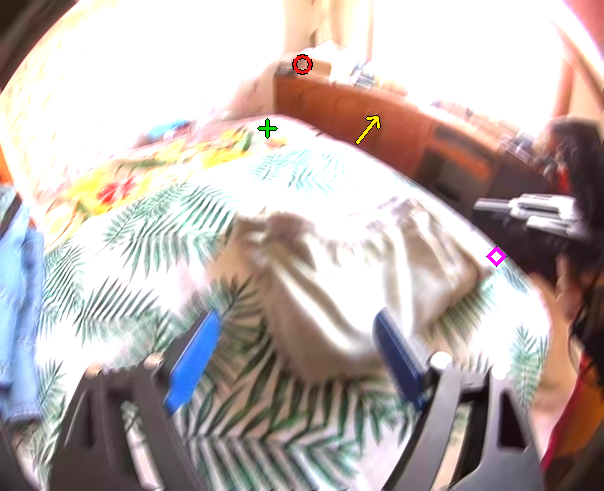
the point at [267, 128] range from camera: 1106 mm
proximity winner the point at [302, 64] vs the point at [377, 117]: The point at [377, 117]
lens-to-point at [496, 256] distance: 207 mm
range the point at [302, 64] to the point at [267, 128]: 897 mm
